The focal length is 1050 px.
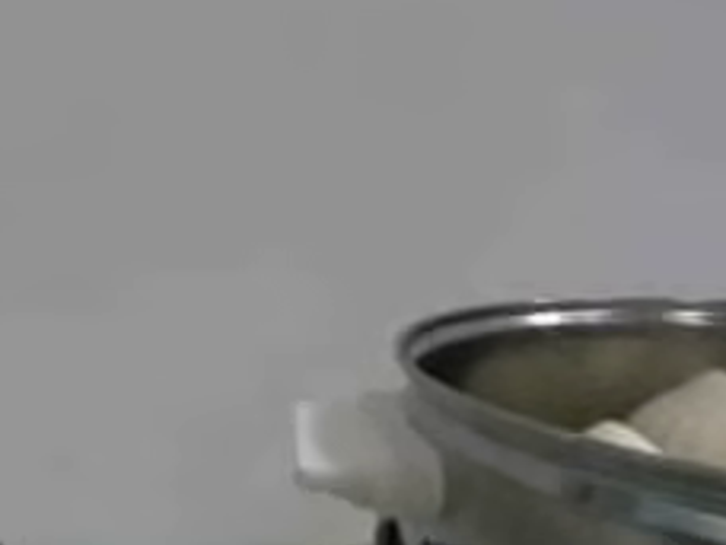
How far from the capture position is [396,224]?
0.701 meters

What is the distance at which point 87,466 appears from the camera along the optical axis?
2.275 feet

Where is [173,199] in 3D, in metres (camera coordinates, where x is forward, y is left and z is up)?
(0.680, 0.125, 0.048)

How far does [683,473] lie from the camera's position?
26.6 cm

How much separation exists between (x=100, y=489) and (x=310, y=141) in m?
0.273

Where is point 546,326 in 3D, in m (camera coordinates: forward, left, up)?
(0.481, -0.076, -0.024)

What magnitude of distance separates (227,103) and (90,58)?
0.093m

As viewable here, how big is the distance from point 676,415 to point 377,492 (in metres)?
0.186

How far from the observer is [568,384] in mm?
493

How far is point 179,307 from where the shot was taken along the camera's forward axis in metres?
0.689

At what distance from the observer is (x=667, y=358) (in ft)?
1.656

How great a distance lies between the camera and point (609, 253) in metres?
0.720

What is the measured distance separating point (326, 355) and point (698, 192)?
0.840ft

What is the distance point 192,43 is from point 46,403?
256mm

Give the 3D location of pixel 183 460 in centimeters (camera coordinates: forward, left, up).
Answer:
(70.2, 12.3, -12.8)

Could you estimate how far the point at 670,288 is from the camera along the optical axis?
72.8cm

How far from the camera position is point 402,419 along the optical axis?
1.146 ft

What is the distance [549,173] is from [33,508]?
408 millimetres
